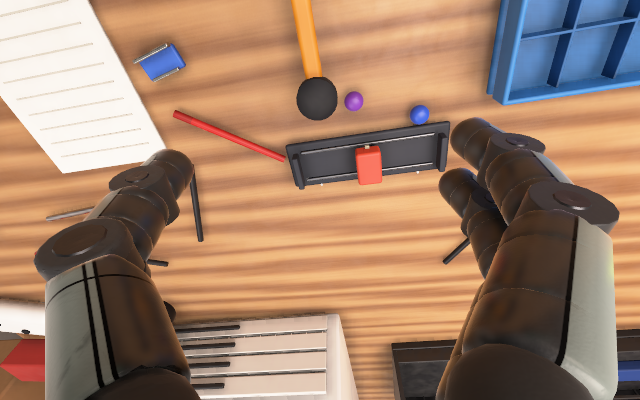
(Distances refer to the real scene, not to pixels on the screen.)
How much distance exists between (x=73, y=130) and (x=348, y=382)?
70.6cm

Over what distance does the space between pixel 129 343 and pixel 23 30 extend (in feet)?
1.52

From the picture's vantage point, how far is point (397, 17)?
315 mm

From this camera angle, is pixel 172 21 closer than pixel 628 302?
Yes

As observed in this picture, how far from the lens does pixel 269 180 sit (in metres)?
0.45

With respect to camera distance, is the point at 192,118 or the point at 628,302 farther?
the point at 628,302

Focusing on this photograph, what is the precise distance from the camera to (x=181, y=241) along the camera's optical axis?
530mm

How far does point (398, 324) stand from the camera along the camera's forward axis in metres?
0.67

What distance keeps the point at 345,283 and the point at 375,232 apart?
0.486ft

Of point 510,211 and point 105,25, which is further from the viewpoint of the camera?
point 105,25

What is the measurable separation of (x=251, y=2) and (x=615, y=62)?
1.294 ft

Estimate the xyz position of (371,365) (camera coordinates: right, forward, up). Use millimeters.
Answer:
(141, 794, -453)

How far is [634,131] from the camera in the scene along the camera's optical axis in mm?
383

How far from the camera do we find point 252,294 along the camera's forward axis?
61.9cm

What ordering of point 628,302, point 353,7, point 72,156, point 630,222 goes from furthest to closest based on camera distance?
point 628,302
point 630,222
point 72,156
point 353,7

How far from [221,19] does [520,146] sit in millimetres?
340

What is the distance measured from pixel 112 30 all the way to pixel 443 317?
0.76 m

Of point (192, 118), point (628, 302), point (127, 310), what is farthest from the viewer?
point (628, 302)

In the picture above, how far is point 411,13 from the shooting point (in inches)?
12.32

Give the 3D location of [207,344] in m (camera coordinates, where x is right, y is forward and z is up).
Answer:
(-0.240, 0.618, -0.308)

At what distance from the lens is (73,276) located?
2.57 inches

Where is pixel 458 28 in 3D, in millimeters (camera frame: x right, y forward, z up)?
(153, 320, 189)

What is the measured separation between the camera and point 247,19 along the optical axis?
32.1 centimetres
